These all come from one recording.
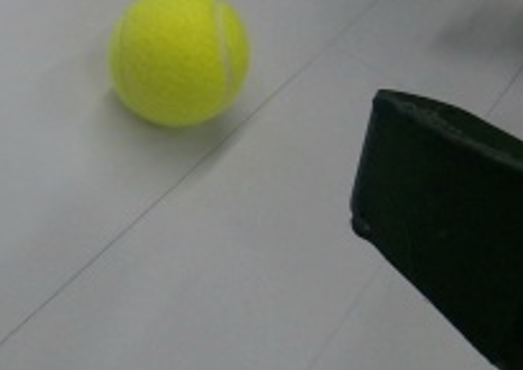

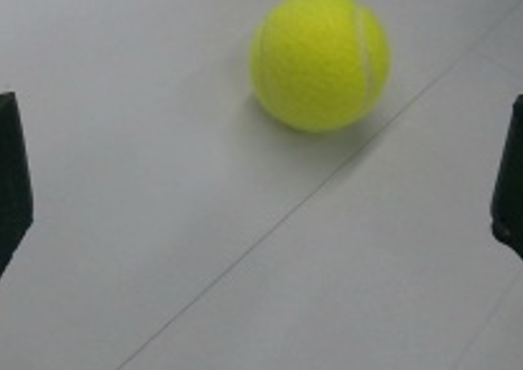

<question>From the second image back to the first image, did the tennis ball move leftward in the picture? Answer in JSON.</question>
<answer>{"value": "yes"}</answer>
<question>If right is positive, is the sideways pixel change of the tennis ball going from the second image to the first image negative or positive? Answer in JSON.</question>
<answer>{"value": "negative"}</answer>
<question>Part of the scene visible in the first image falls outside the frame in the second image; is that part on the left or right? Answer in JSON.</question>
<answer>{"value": "right"}</answer>
